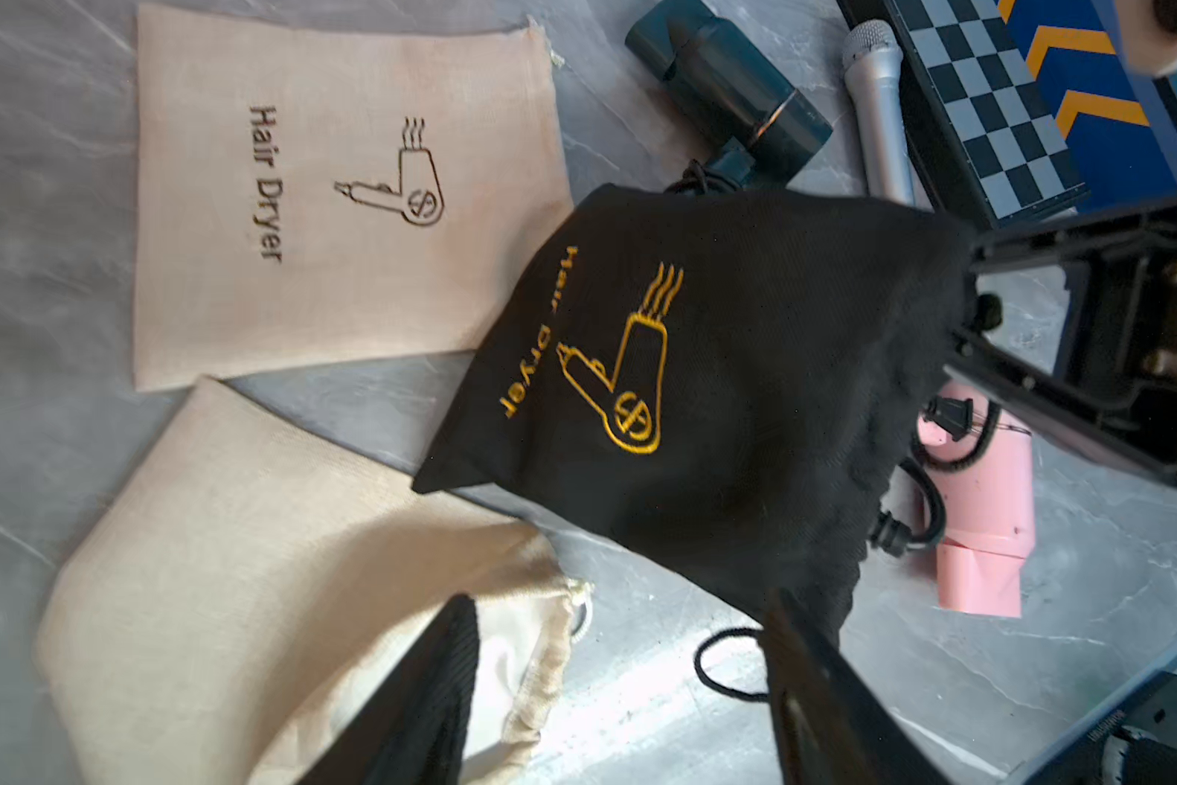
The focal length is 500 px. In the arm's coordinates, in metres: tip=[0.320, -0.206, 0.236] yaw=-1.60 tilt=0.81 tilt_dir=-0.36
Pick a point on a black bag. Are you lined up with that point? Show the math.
Black bag: at (701, 382)
Spot straight below the gripper: (507, 534)
Error right in the image ≈ 0.049 m
Error up in the image ≈ 0.056 m
Image right, in the arm's axes = (cos(yaw), sin(yaw)) = (cos(-1.60), sin(-1.60)) = (-0.029, -1.000)
Image up, in the arm's axes = (-sin(yaw), cos(yaw)) = (1.000, -0.029)
Move = error right × image right + error up × image up = 0.049 × (-0.029, -1.000) + 0.056 × (1.000, -0.029) = (0.055, -0.051) m
Goal = tip + move = (0.320, -0.206) + (0.055, -0.051) = (0.375, -0.257) m
Length of the move = √(0.055² + (-0.051)²) = 0.075 m
Lined up (within 0.02 m)? 0.075 ≥ 0.02, so no
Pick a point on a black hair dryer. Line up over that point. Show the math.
Black hair dryer: at (765, 127)
Spot straight below the gripper: (507, 534)
Error right in the image ≈ 0.157 m
Error up in the image ≈ 0.251 m
Image right, in the arm's axes = (cos(yaw), sin(yaw)) = (cos(-1.60), sin(-1.60)) = (-0.029, -1.000)
Image up, in the arm's axes = (-sin(yaw), cos(yaw)) = (1.000, -0.029)
Move = error right × image right + error up × image up = 0.157 × (-0.029, -1.000) + 0.251 × (1.000, -0.029) = (0.246, -0.164) m
Goal = tip + move = (0.320, -0.206) + (0.246, -0.164) = (0.566, -0.370) m
Length of the move = √(0.246² + (-0.164)²) = 0.296 m
Lined up to begin with (within 0.02 m)? 0.296 ≥ 0.02, so no
